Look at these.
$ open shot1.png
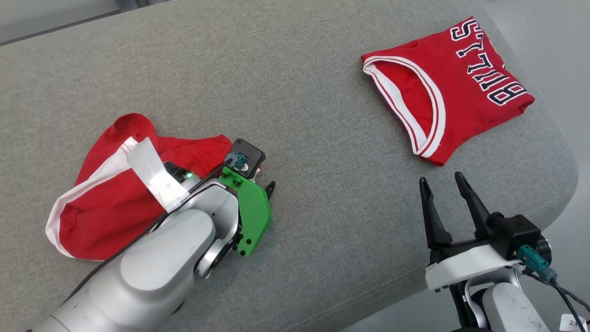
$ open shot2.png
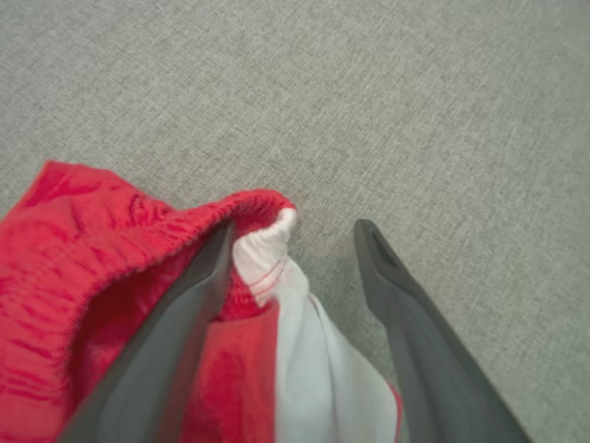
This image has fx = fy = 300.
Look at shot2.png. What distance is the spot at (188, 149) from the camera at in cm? 11.2 cm
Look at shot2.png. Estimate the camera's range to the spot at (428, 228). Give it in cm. 11.3 cm
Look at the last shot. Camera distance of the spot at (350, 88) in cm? 12.4 cm
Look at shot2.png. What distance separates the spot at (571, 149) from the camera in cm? 12.9 cm
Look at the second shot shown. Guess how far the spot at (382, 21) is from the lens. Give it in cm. 13.4 cm
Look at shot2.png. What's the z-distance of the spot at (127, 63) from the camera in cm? 12.1 cm
